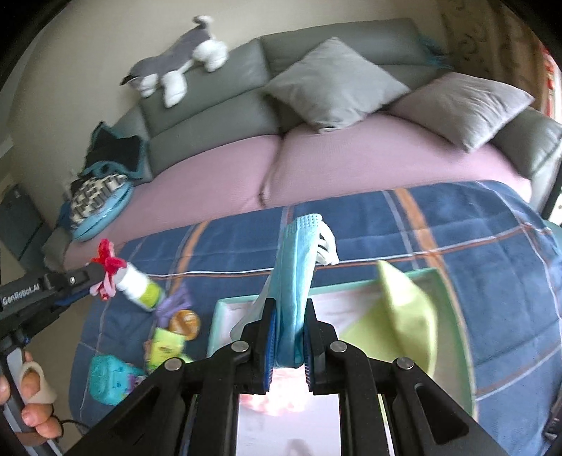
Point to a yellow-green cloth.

(405, 316)

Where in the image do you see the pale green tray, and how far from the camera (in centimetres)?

(452, 317), 17cm

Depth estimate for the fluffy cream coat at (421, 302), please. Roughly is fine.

I can't see the fluffy cream coat here.

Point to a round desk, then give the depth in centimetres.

I can't spot any round desk.

